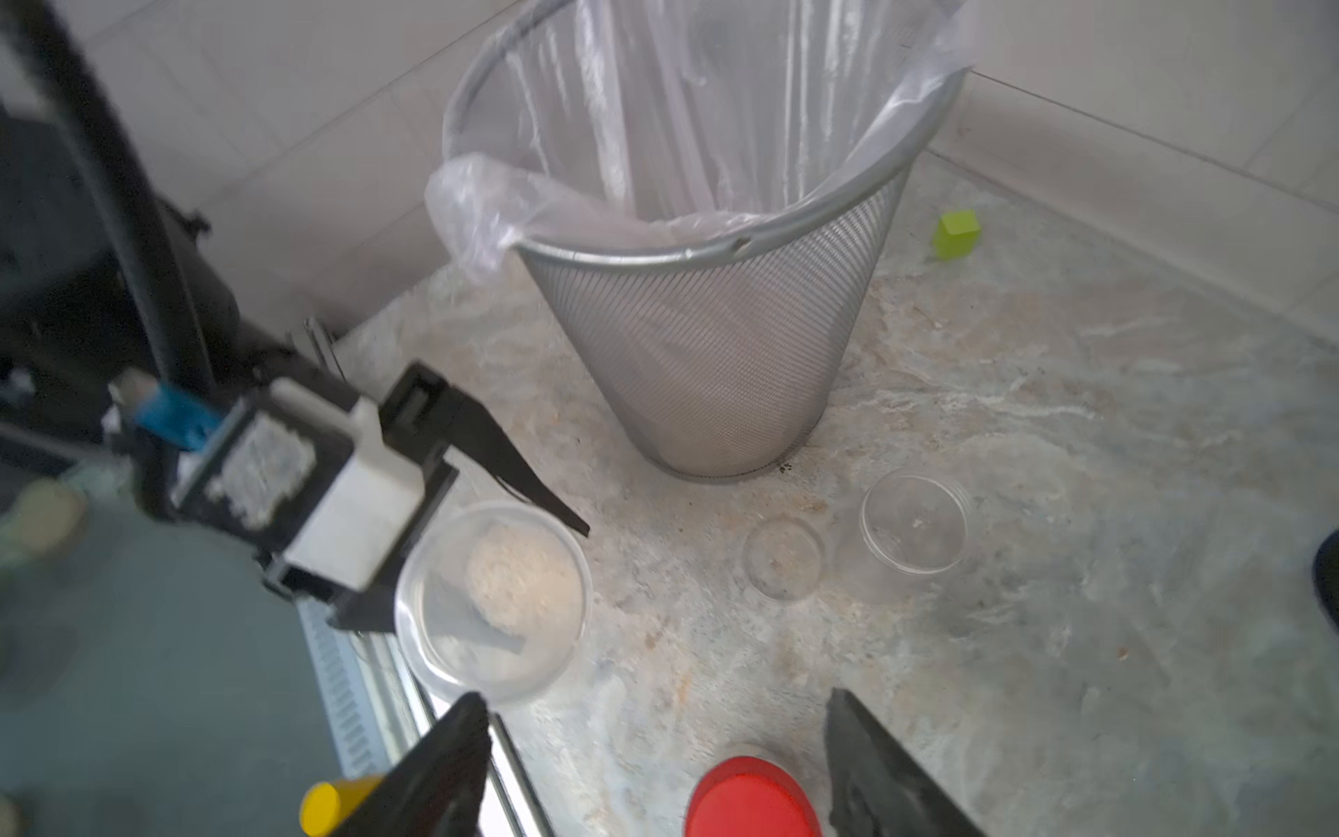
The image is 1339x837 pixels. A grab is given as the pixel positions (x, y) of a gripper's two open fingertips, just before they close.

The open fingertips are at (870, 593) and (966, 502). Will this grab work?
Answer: Yes

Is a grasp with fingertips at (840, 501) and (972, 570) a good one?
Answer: Yes

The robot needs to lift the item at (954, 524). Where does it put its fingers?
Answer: [[851, 490], [963, 582]]

